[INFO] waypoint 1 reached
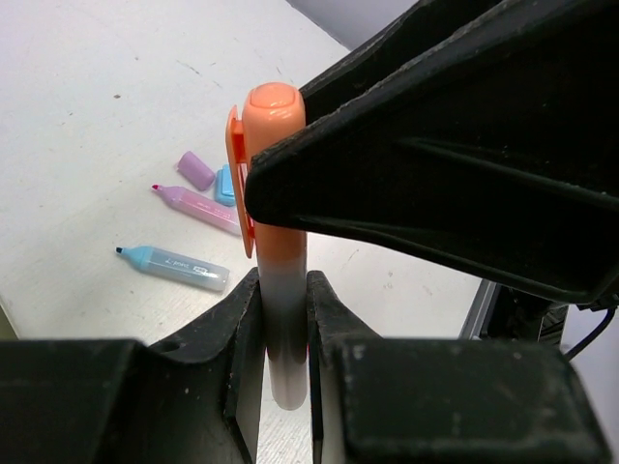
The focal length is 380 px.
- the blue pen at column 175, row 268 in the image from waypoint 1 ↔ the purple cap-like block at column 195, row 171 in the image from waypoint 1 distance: 4 inches
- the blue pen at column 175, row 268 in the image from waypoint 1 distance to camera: 14 inches
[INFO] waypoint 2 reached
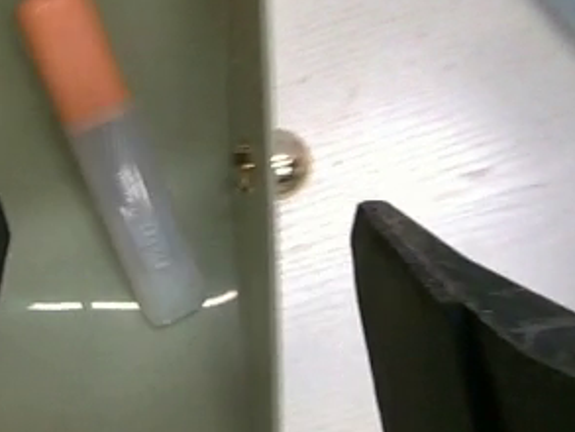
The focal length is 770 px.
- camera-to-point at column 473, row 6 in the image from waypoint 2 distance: 12 inches
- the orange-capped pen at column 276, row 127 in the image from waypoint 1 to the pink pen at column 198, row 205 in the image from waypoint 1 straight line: 13 inches
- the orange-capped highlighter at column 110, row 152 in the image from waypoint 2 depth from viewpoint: 10 inches
